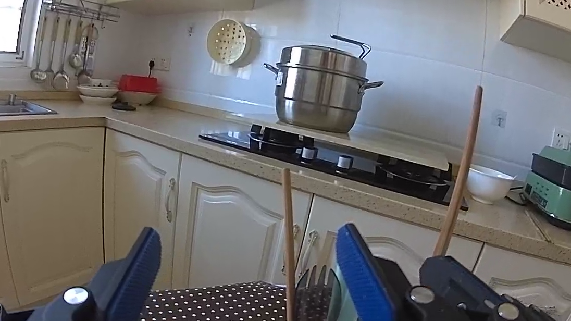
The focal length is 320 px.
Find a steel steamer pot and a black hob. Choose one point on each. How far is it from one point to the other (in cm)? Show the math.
Steel steamer pot: pixel (321, 84), depth ≈ 87.7 cm
Black hob: pixel (425, 183), depth ≈ 74.7 cm
Difference across the image ≈ 37.7 cm
Depth difference = 87.7 − 74.7 = 13.0 cm
Total distance = √(difference across the image² + depth difference²) = √(37.7² + 13.0²) = 39.9 cm
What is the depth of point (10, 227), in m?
0.818
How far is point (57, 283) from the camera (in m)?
1.009
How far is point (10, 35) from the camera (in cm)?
118.3
